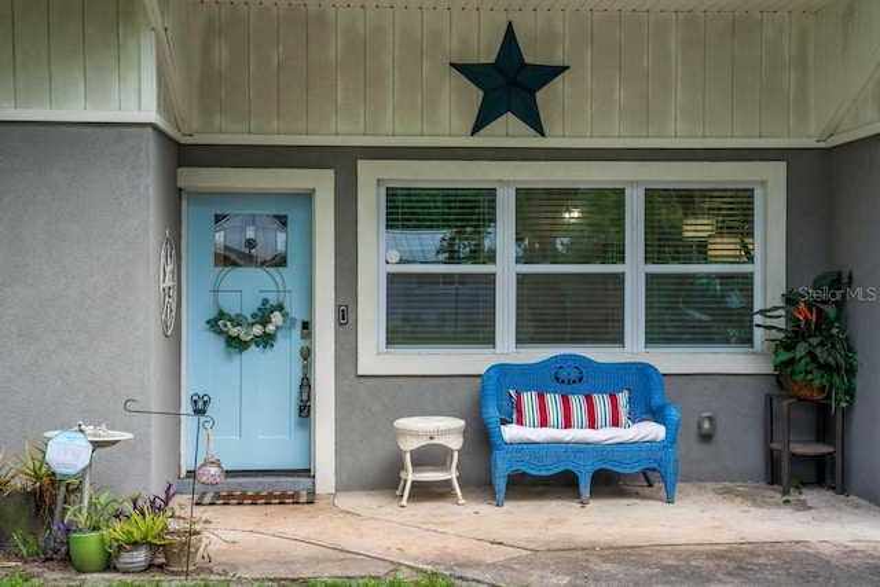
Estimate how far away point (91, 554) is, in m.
5.234
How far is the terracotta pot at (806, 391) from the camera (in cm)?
722.3
